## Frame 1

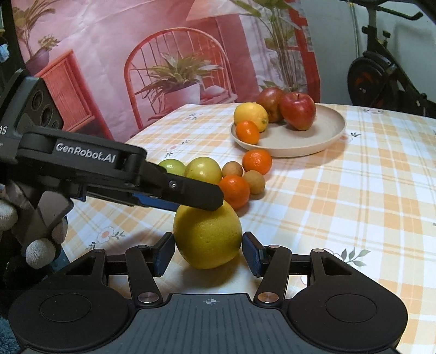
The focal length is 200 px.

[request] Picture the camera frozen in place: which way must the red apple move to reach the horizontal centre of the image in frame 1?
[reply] left
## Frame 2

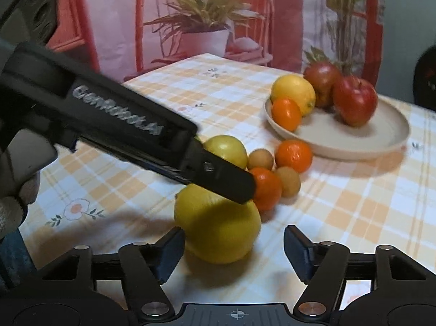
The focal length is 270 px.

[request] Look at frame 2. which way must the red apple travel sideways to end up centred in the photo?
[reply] left
